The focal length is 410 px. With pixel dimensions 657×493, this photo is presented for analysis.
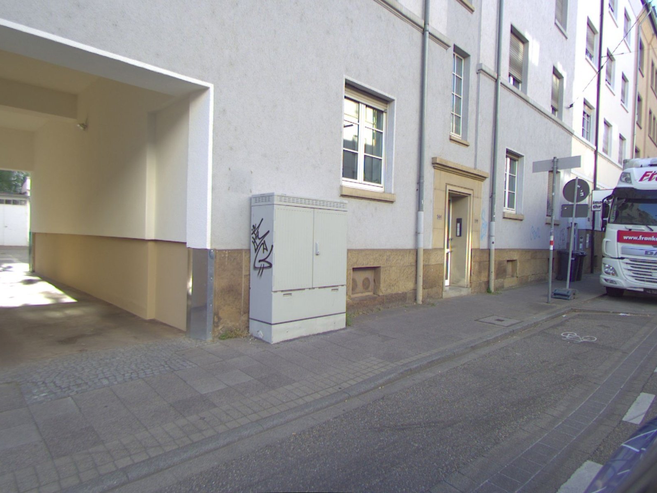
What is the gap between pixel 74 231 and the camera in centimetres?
881

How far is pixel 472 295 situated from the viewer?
9.65 meters

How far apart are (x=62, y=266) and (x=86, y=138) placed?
355 cm

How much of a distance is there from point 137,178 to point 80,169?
10.6 ft

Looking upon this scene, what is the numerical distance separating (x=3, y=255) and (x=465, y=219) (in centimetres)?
1838

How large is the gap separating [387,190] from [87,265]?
6.41 meters

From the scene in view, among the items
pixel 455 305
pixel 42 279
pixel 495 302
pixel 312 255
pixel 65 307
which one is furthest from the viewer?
pixel 42 279

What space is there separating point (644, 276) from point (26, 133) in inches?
692

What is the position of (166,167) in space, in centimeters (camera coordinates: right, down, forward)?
(-235, -110, 581)

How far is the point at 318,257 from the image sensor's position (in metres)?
5.63

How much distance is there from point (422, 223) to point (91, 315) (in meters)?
6.17

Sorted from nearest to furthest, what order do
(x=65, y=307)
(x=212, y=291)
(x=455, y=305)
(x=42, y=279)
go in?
(x=212, y=291) < (x=65, y=307) < (x=455, y=305) < (x=42, y=279)

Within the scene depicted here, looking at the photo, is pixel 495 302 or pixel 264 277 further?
pixel 495 302

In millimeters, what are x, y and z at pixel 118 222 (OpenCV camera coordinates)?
(-3653, -396, 6903)

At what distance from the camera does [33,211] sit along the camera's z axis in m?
12.0

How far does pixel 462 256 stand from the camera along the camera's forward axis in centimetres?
1033

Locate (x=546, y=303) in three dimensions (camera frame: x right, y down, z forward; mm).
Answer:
(4702, 1182, 9075)

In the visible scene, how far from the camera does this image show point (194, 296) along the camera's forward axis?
5104 millimetres

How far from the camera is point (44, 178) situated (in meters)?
10.9

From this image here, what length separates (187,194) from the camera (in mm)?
5240

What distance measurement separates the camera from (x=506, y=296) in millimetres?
10017

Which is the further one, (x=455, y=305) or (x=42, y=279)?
(x=42, y=279)
